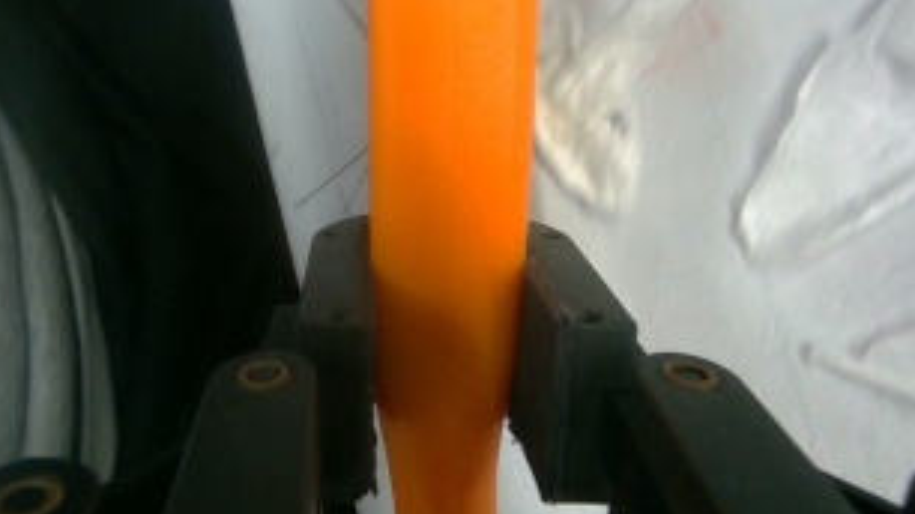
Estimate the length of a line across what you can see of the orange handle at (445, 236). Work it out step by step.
Real span ≈ 2.1 cm
Endpoints: (372, 236), (524, 236)
Apparent span = 524 − 372 = 152 px
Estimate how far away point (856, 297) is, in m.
0.149
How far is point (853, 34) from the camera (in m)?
0.150
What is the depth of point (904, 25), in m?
0.148
